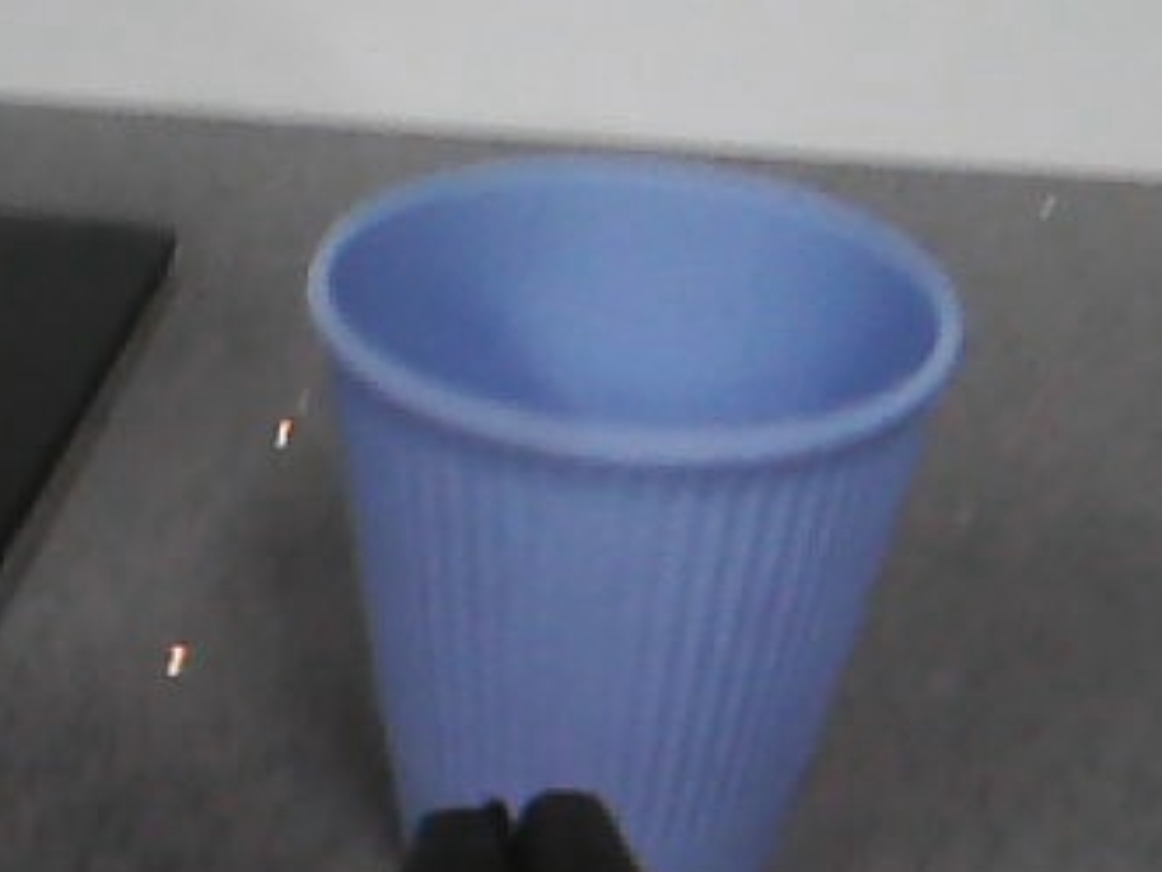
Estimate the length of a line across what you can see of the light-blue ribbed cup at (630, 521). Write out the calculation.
Actual span ≈ 7.2 cm
Opposite edges: (340, 416), (866, 607)
Span in the image = √((866 - 340)² + (607 - 416)²) = 560 px
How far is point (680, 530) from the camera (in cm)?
19.3
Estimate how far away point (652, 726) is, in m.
0.213
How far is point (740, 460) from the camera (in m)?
0.187
